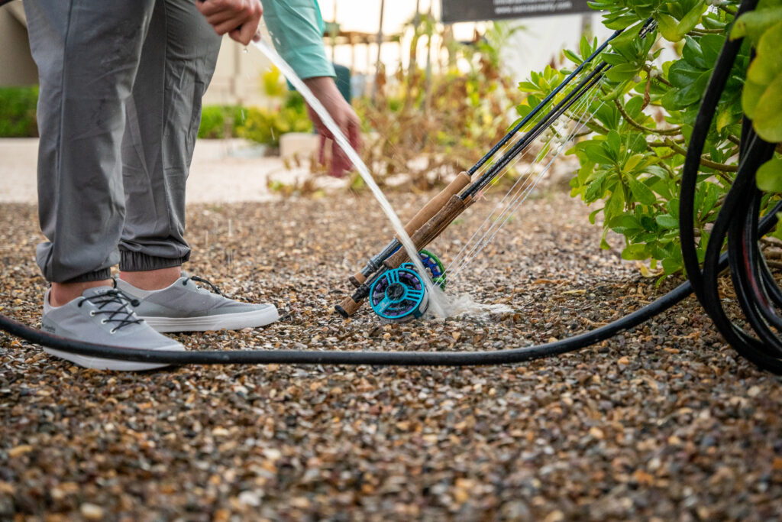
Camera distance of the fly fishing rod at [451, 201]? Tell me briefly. Roughly 1.95 m from the viewpoint.
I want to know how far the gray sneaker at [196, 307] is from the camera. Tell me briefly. Its depth is about 2.01 m.
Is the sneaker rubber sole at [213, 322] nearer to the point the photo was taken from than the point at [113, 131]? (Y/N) N
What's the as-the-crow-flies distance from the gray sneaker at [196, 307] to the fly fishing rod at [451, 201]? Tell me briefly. About 0.52 m, straight-line.
